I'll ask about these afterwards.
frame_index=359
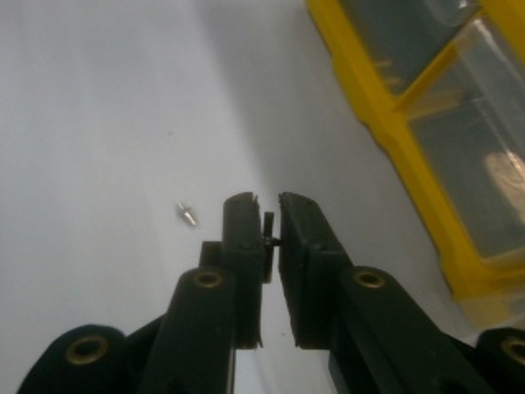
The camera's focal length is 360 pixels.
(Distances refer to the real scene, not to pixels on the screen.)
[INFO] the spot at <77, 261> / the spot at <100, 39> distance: 16.2 centimeters
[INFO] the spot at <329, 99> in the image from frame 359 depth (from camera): 27.4 centimeters
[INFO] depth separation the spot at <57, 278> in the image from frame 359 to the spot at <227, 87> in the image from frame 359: 7.0 centimeters
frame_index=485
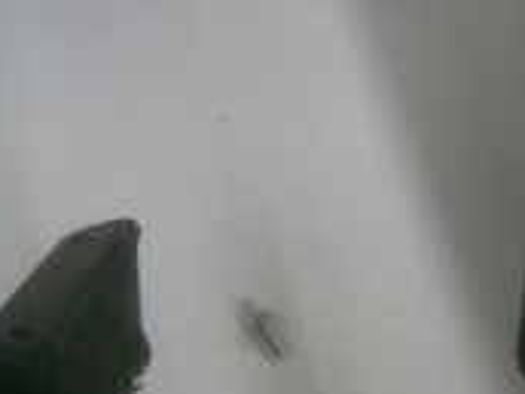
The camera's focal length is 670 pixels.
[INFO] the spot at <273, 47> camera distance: 19.7 centimeters
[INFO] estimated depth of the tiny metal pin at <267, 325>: 16.7 centimeters
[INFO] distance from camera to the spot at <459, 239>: 18.2 centimeters
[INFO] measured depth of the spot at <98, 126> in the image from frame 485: 18.2 centimeters
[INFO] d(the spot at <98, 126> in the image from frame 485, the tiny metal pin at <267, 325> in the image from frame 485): 7.1 centimeters
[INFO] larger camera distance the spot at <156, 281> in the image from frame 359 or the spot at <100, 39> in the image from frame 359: the spot at <100, 39> in the image from frame 359
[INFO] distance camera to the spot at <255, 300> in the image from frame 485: 17.0 centimeters
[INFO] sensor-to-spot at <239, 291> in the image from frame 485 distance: 17.1 centimeters
